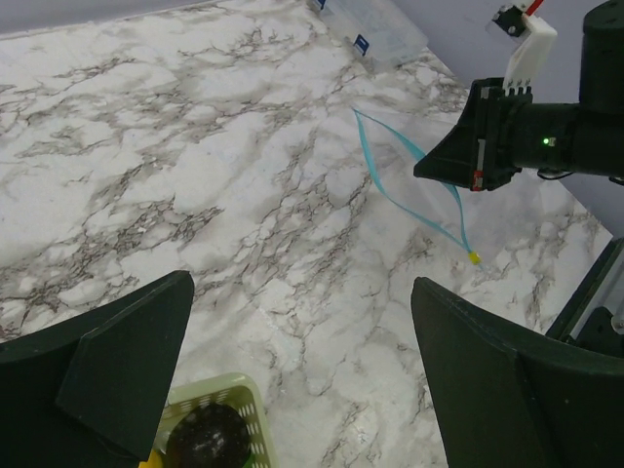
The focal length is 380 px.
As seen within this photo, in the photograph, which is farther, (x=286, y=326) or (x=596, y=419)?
(x=286, y=326)

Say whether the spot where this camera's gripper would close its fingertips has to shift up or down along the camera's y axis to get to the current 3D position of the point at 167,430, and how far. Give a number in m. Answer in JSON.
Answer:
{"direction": "down", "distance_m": 0.148}

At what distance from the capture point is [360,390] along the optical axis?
404 millimetres

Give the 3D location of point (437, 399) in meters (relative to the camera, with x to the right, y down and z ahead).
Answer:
(0.037, 0.049, 0.116)

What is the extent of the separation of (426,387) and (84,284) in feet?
1.23

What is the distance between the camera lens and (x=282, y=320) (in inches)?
16.21

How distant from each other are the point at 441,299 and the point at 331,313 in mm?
325

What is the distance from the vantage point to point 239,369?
0.38 meters

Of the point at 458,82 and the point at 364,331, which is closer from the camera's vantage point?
the point at 364,331

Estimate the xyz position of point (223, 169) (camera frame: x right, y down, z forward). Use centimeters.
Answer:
(-11.3, -8.6, 47.4)

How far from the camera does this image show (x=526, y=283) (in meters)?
0.55

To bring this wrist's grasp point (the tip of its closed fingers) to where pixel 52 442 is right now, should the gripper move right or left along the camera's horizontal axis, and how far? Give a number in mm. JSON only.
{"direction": "left", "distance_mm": 45}

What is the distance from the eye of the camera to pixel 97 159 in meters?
0.43

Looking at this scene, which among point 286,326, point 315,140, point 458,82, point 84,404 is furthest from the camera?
point 458,82

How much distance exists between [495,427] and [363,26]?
740 mm

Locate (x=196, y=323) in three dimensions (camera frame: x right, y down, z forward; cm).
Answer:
(-11.9, 8.5, 38.2)

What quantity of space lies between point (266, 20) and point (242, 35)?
0.07 m

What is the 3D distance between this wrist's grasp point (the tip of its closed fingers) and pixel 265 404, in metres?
0.27

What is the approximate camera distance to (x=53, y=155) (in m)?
0.41

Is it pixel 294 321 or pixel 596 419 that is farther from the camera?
pixel 294 321

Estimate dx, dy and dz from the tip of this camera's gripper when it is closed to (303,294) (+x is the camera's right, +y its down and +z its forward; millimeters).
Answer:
(-6, 45, 283)

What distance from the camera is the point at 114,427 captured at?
9.4 cm

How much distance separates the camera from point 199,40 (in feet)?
1.84

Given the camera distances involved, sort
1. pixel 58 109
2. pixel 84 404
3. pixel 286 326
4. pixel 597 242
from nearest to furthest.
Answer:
1. pixel 84 404
2. pixel 286 326
3. pixel 58 109
4. pixel 597 242

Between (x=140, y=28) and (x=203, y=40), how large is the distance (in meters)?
0.09

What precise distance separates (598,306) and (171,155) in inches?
25.51

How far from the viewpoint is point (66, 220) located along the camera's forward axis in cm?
38.7
